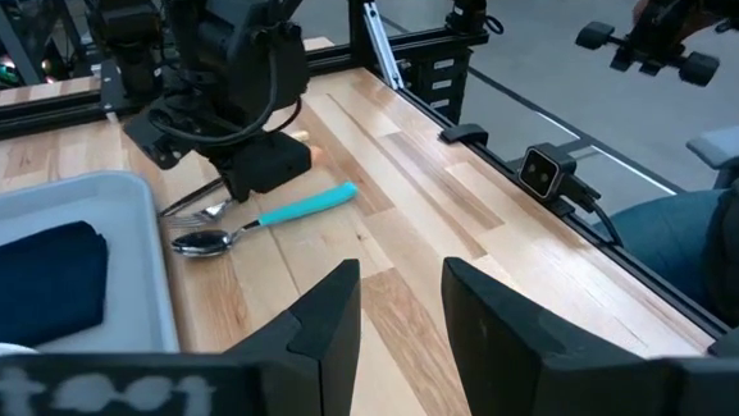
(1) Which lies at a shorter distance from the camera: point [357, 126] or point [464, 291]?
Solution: Point [464, 291]
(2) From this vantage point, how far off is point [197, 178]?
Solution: 19.3 inches
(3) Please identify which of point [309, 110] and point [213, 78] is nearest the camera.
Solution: Point [213, 78]
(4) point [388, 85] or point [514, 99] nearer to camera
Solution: Point [388, 85]
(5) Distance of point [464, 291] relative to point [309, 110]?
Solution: 22.5 inches
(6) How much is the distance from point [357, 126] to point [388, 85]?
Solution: 5.6 inches
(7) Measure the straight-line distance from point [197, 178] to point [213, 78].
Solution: 8.8 inches
